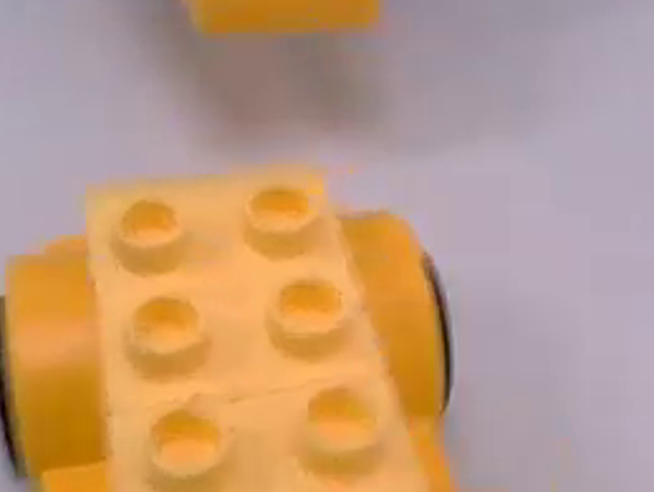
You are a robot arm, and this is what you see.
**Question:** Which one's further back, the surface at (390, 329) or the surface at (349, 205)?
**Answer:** the surface at (349, 205)

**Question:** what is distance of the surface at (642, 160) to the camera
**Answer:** 0.202 meters

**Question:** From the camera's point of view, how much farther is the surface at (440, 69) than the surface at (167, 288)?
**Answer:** 0.102 meters

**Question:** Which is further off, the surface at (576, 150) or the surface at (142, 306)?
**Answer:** the surface at (576, 150)

